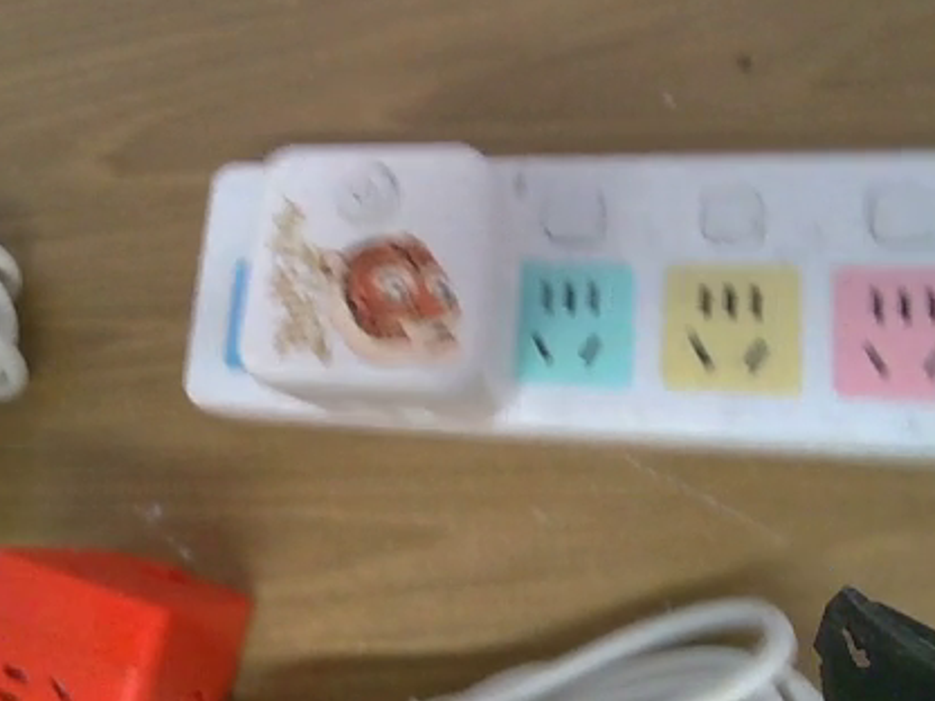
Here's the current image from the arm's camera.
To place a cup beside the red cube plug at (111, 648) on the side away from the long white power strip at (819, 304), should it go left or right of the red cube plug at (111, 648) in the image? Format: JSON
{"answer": "left"}
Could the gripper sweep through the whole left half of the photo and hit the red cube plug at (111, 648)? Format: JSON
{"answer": "yes"}
